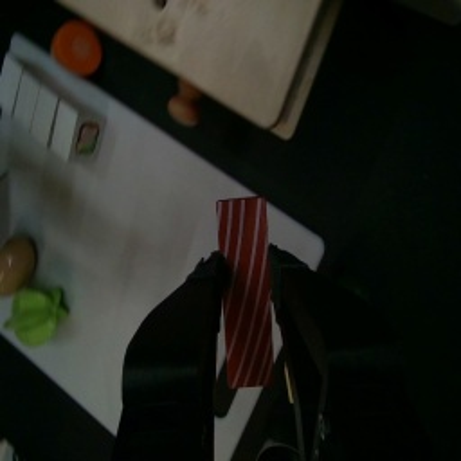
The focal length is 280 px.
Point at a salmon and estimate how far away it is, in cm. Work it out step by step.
Pixel: (245, 334)
Edge pixels: (227, 293), (269, 291)
Apparent span = √((269 − 227)² + (293 − 291)²) = 42 px
Physical span ≈ 1.9 cm
Depth = focal length × physical span / apparent span = 280 × 1.9 / 42 = 12.7 cm
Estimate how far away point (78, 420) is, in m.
0.335
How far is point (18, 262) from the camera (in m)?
0.287
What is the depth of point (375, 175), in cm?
21.1
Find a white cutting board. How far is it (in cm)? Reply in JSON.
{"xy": [128, 198], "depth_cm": 27.2}
